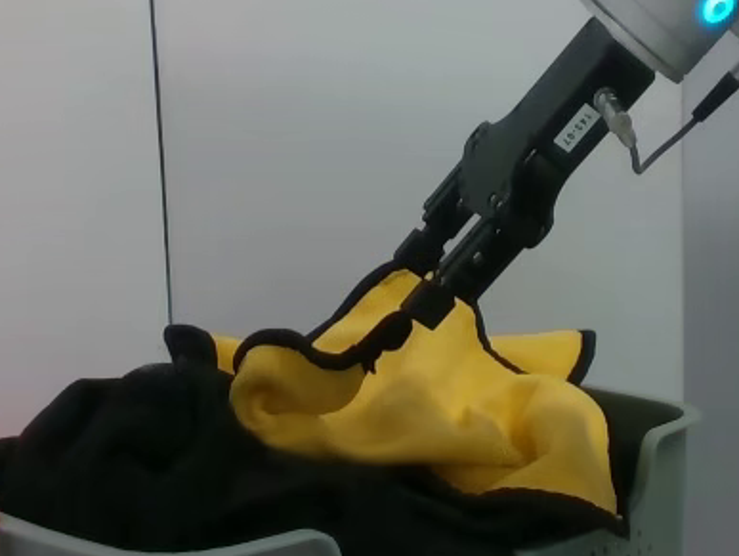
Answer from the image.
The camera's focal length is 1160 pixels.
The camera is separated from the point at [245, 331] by 87.9 centimeters.
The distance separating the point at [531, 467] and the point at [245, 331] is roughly 38.7 centimeters.
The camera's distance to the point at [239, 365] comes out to 59.4 centimeters.
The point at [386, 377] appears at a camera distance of 58.5 centimeters.
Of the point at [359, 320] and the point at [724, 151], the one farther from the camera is the point at [724, 151].
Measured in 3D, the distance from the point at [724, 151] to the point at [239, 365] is 98.2 centimeters.
